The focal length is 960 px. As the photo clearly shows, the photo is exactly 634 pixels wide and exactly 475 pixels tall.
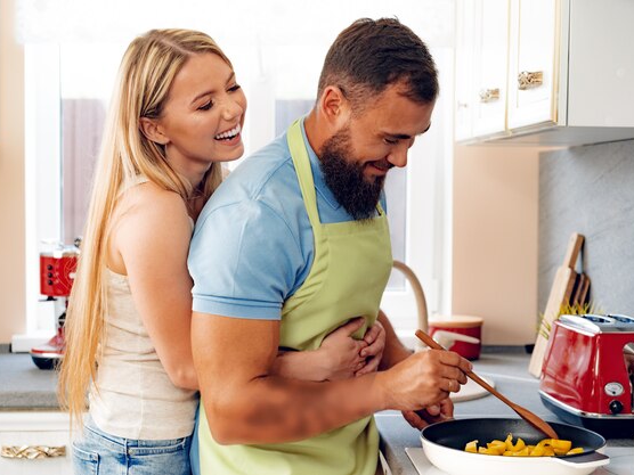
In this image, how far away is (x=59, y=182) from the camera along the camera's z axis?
121 inches

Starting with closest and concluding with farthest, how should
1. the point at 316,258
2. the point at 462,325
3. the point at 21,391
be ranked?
the point at 316,258 → the point at 21,391 → the point at 462,325

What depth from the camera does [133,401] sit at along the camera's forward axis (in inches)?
68.7

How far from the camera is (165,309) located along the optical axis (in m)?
1.61

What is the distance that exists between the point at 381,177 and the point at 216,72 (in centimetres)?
41

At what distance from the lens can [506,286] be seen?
2.97m

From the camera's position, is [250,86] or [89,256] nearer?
[89,256]

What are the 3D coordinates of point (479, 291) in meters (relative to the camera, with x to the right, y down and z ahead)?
(0.50, 0.17, 2.97)

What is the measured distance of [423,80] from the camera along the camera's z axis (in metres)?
1.51

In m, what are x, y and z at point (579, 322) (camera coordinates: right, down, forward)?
(0.54, 0.17, 1.95)

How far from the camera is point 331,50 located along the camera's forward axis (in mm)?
1597

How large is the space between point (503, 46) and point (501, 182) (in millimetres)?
843

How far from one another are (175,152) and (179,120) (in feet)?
0.25

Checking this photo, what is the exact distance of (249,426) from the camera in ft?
4.79

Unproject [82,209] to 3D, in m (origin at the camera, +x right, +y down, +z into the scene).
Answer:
(-0.75, -0.09, 3.09)

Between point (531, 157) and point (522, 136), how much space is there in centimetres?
84

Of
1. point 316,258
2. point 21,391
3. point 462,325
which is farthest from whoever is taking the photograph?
point 462,325

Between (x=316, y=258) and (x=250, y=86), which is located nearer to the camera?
(x=316, y=258)

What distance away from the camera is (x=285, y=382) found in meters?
1.48

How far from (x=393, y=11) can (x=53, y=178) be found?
3.91ft

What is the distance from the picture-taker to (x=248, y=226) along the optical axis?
4.73 ft

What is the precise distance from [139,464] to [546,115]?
3.22 feet

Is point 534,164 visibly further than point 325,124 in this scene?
Yes
